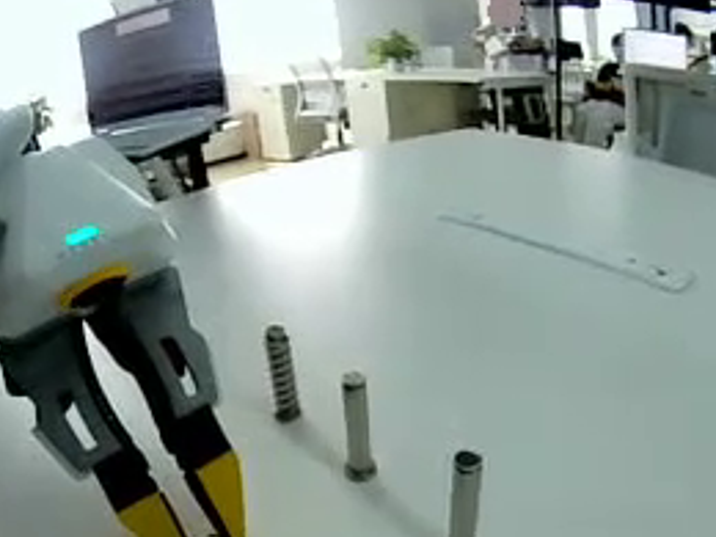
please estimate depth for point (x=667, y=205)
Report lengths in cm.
I'd say 76.8 centimeters.
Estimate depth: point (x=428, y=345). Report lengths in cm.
Approximately 41.6 centimeters.
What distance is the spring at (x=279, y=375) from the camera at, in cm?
That's 33.2 centimeters.
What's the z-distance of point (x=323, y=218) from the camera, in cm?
I'd estimate 72.2 centimeters.
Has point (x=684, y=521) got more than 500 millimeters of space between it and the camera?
No.
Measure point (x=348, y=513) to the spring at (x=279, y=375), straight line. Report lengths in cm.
My estimate is 9.7 centimeters.
